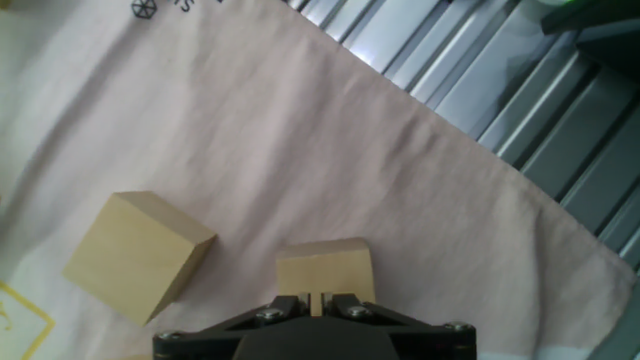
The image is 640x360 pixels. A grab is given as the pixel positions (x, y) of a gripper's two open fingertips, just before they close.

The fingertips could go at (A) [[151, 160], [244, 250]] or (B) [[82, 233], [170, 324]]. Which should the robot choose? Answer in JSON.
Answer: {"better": "B", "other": "slips"}

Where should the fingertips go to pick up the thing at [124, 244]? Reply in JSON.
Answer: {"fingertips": [[101, 204], [189, 299]]}

